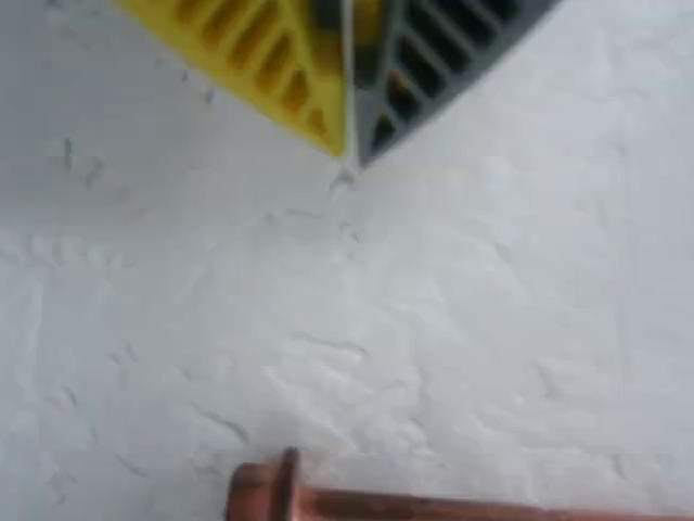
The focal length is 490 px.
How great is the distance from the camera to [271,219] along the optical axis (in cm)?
15.0

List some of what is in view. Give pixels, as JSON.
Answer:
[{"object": "copper bolt", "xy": [435, 506]}]

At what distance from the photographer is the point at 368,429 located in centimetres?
14.1

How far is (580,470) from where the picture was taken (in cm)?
13.9

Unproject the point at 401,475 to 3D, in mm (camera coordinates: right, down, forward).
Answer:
(19, 62, 139)

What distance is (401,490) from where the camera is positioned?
0.14 m

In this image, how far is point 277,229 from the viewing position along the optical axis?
0.491 ft

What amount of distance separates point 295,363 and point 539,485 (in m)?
0.08

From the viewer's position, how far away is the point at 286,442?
141mm

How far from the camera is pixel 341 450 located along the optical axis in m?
0.14

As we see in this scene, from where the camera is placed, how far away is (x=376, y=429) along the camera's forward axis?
141 mm

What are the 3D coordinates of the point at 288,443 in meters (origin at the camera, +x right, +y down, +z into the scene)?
(-0.013, 0.054, 0.140)
